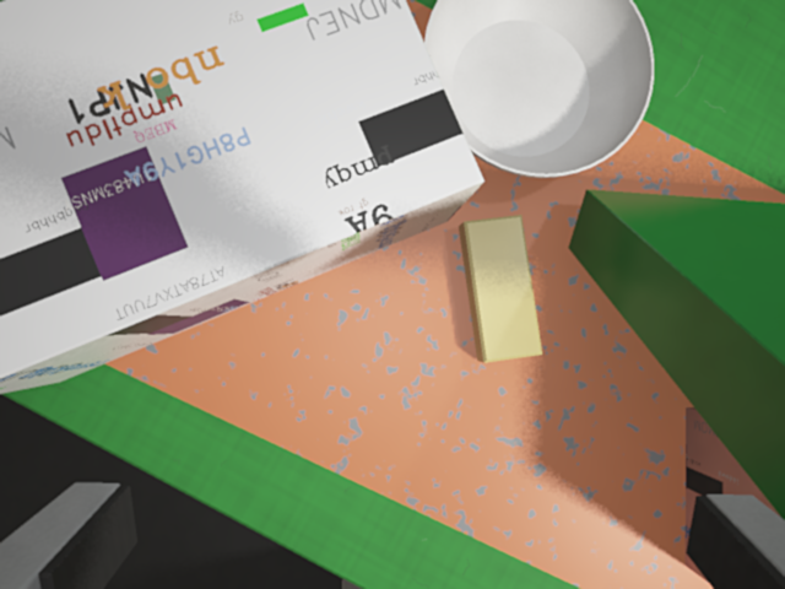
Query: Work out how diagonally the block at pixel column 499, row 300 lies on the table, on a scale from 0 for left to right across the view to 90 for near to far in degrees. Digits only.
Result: 82
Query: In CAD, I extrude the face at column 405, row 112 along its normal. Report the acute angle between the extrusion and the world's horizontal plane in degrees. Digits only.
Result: 90
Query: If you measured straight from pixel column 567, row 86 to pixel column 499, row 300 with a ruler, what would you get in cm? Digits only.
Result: 12.1
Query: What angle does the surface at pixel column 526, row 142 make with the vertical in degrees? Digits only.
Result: 90
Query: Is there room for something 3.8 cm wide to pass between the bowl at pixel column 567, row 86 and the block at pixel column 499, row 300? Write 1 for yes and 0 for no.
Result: 0
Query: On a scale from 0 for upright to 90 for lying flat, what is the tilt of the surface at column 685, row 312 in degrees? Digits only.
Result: 0
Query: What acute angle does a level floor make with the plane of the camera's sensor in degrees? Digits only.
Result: 6
